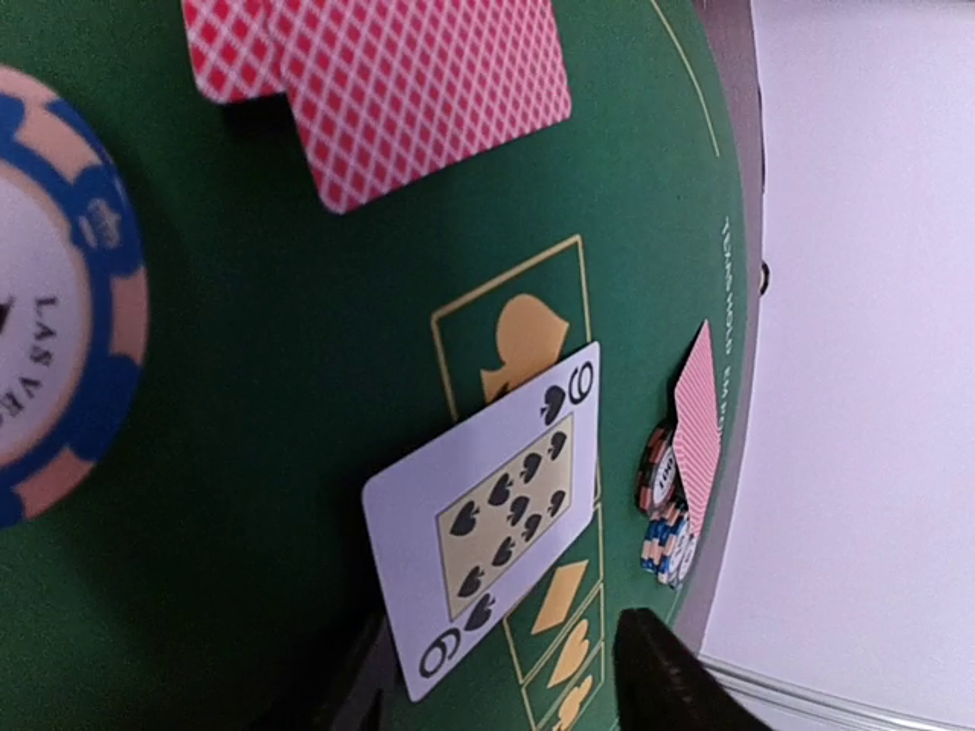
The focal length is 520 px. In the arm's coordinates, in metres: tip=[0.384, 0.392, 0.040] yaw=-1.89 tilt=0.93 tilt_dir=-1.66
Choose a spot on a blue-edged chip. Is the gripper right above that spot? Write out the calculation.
Blue-edged chip: at (72, 270)
Where the gripper would land: (430, 601)
Error right in the image ≈ -0.056 m
Error up in the image ≈ 0.075 m
Image right, in the arm's axes = (cos(yaw), sin(yaw)) = (cos(-1.89), sin(-1.89)) = (-0.314, -0.949)
Image up, in the arm's axes = (-sin(yaw), cos(yaw)) = (0.949, -0.314)
Move = error right × image right + error up × image up = -0.056 × (-0.314, -0.949) + 0.075 × (0.949, -0.314) = (0.089, 0.030) m
Goal = tip + move = (0.384, 0.392) + (0.089, 0.030) = (0.473, 0.422) m
Length of the move = √(0.089² + 0.030²) = 0.094 m
Lined up (within 0.02 m)? 0.094 ≥ 0.02, so no
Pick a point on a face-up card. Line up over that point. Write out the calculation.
Face-up card: at (473, 517)
Where the gripper would land: (430, 601)
Error right in the image ≈ 0.014 m
Error up in the image ≈ 0.016 m
Image right, in the arm's axes = (cos(yaw), sin(yaw)) = (cos(-1.89), sin(-1.89)) = (-0.314, -0.949)
Image up, in the arm's axes = (-sin(yaw), cos(yaw)) = (0.949, -0.314)
Move = error right × image right + error up × image up = 0.014 × (-0.314, -0.949) + 0.016 × (0.949, -0.314) = (0.011, -0.018) m
Goal = tip + move = (0.384, 0.392) + (0.011, -0.018) = (0.395, 0.374) m
Length of the move = √(0.011² + (-0.018)²) = 0.021 m
Lined up to begin with (within 0.02 m)? 0.021 ≥ 0.02, so no
